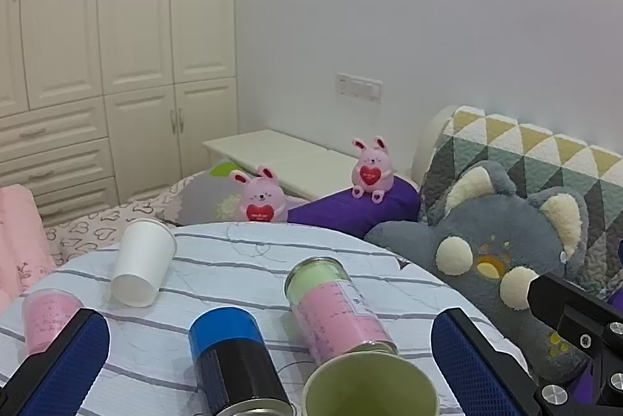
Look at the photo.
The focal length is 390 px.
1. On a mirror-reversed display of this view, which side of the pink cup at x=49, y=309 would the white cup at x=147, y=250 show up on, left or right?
left
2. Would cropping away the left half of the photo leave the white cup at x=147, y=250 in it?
no
